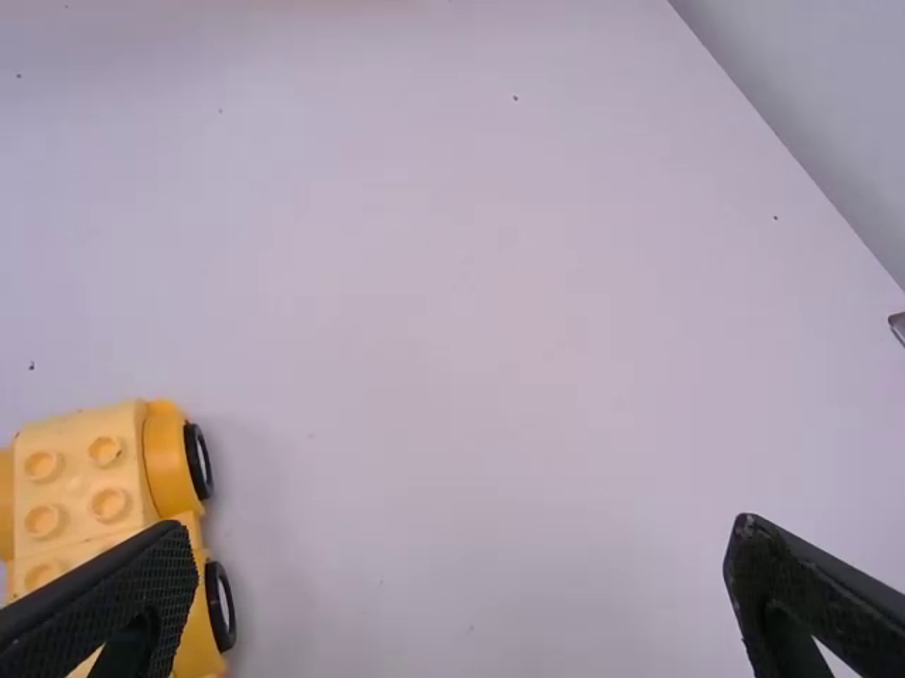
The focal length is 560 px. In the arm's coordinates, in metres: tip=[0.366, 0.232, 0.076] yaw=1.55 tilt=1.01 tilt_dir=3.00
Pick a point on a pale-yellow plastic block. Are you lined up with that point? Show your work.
Pale-yellow plastic block: at (79, 483)
Spot straight below the gripper: (394, 616)
Offset right in the image ≈ -0.097 m
Offset up in the image ≈ 0.029 m
Image right, in the arm's axes = (cos(yaw), sin(yaw)) = (cos(1.55), sin(1.55)) = (0.021, 1.000)
Image up, in the arm's axes = (-sin(yaw), cos(yaw)) = (-1.000, 0.021)
Move = offset right · image right + offset up · image up = -0.097 · (0.021, 1.000) + 0.029 · (-1.000, 0.021) = (-0.031, -0.096) m
Target = tip + move = (0.366, 0.232) + (-0.031, -0.096) = (0.335, 0.136) m
Distance to move = √((-0.031)² + (-0.096)²) = 0.101 m
Lined up (within 0.02 m)? 0.101 ≥ 0.02, so no
